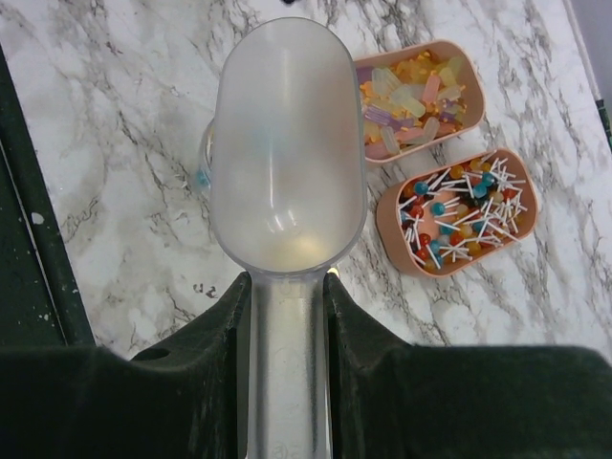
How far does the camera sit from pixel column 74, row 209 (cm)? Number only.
28.8
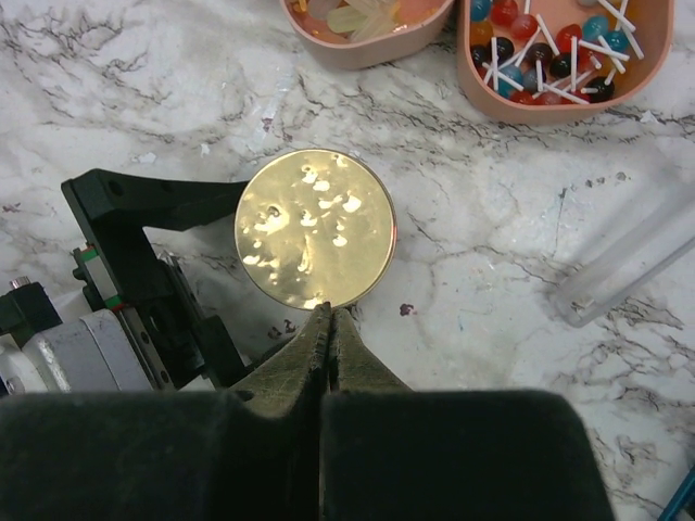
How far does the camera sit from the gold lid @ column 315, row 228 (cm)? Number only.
21.3
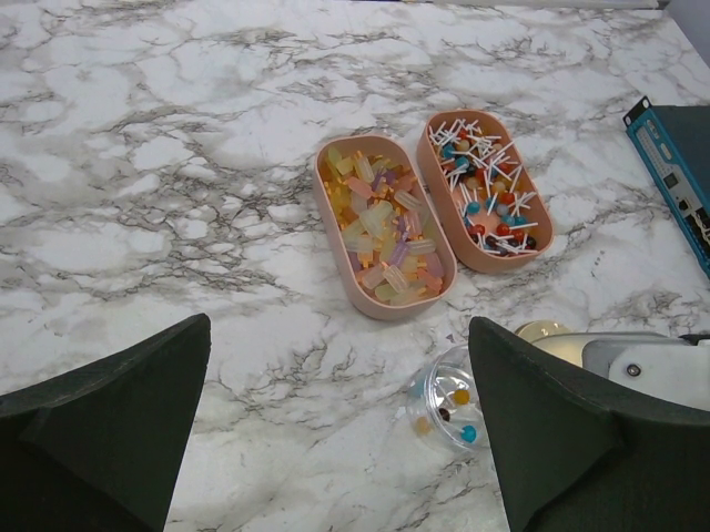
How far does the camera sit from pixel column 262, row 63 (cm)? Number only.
52.6
